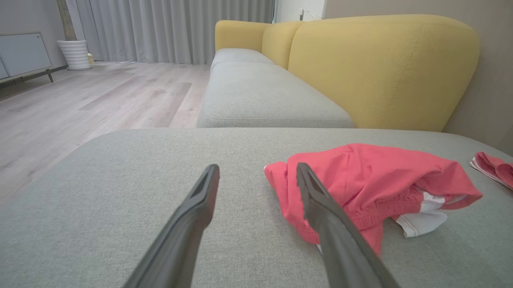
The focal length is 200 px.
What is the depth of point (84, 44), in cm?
248.7
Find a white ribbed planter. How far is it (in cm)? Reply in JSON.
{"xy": [73, 48], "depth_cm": 239.5}
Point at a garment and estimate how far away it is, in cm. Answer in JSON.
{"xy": [387, 182], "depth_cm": 19.8}
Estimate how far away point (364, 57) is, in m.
0.708
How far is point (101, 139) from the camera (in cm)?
40.1
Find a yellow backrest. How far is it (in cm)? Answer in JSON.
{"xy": [390, 64], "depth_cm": 59.8}
